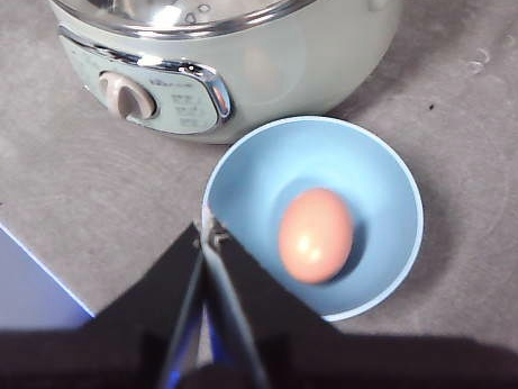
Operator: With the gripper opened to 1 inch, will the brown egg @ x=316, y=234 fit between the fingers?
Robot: nope
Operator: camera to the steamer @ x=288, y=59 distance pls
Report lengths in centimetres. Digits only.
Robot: 28.3
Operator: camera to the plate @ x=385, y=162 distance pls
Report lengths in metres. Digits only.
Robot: 0.297
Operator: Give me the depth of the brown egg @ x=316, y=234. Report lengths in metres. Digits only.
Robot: 0.293
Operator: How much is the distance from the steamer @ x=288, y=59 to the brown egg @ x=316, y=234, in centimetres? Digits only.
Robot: 10.2
